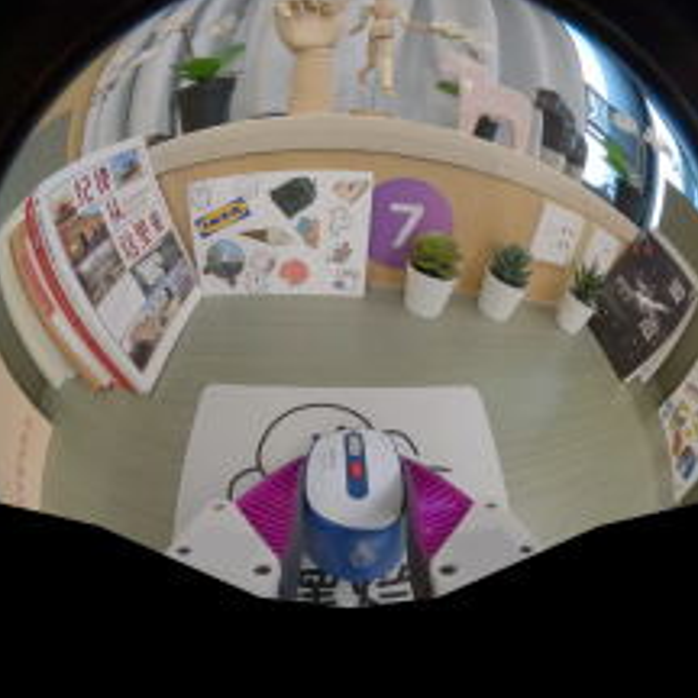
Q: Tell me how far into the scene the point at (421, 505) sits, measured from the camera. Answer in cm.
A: 10.4 centimeters
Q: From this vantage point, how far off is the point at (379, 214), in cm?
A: 28.8 centimeters
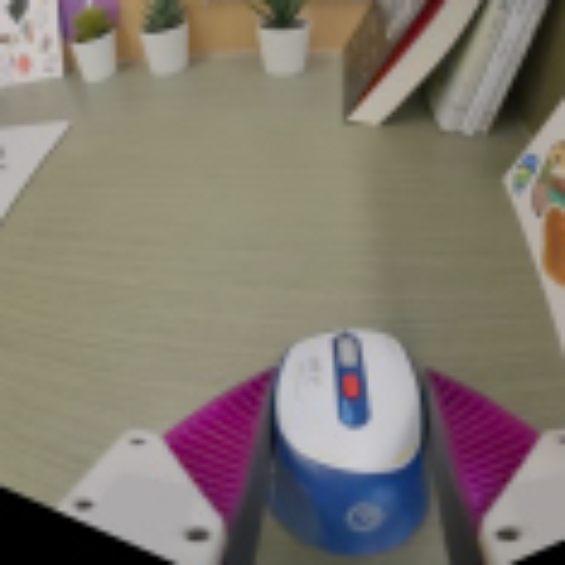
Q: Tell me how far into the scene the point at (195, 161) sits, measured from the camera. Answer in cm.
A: 33.2 centimeters
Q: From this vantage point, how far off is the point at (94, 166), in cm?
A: 34.1 centimeters
